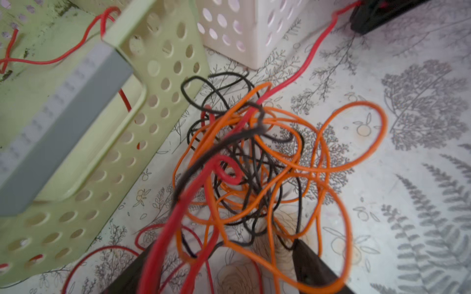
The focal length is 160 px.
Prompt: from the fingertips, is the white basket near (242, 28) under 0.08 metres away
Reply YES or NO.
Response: NO

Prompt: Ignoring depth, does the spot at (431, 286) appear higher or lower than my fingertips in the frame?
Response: lower

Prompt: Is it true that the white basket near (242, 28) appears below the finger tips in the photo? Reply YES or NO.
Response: NO

